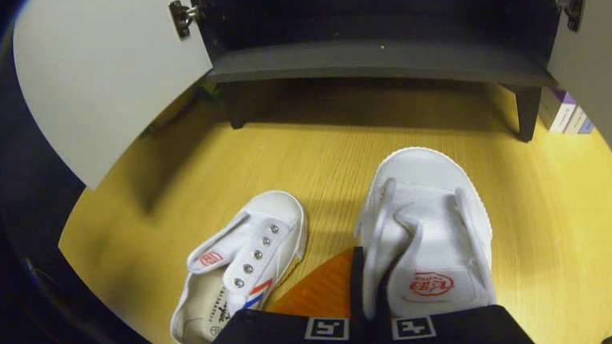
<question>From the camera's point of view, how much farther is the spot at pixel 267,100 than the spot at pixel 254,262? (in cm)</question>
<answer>That's about 26.6cm.</answer>
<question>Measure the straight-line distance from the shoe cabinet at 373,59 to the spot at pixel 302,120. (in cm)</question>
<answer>Roughly 17.7cm in a straight line.</answer>
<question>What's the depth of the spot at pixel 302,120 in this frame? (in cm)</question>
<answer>I'd say 40.3cm.</answer>
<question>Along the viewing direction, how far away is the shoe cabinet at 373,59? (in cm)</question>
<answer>25.2cm, roughly.</answer>
